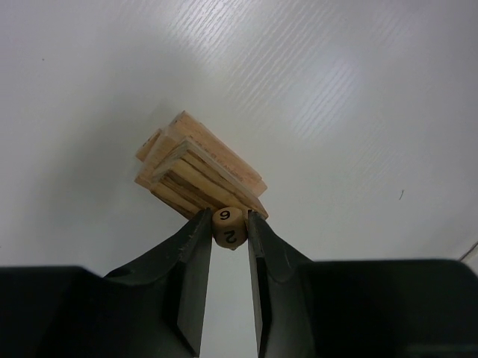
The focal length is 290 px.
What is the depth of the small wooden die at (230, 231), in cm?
14.2
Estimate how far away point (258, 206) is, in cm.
16.4
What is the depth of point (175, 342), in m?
0.075
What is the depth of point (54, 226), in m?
0.229
